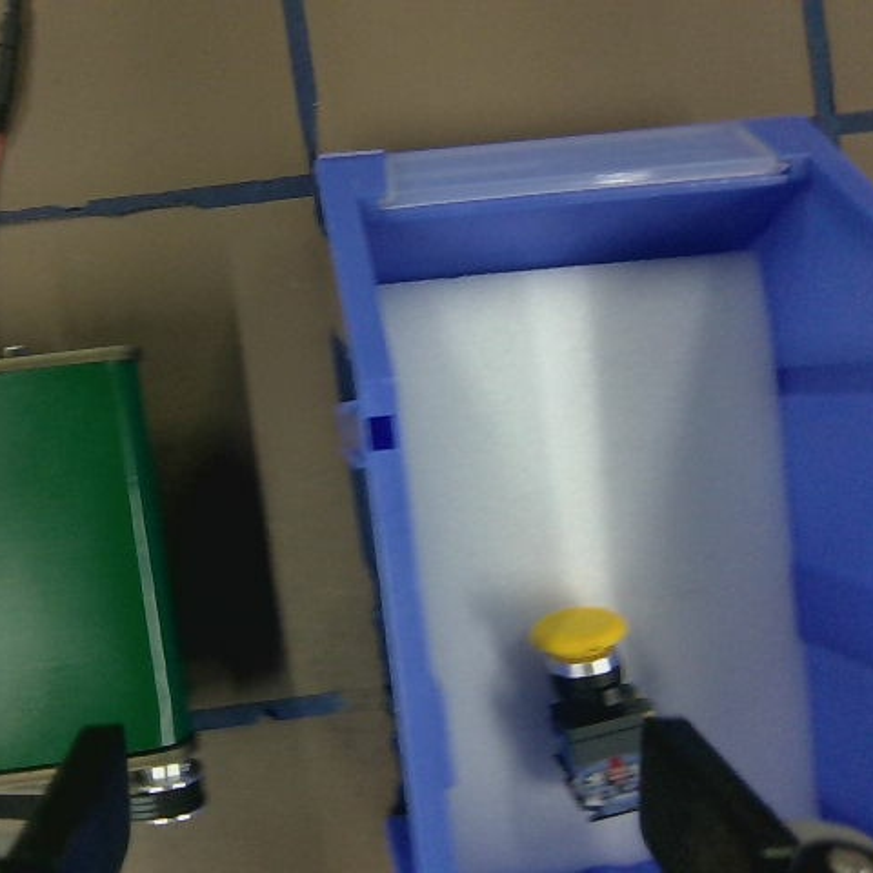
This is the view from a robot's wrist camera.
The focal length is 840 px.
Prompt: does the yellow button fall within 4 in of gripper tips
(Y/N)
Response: N

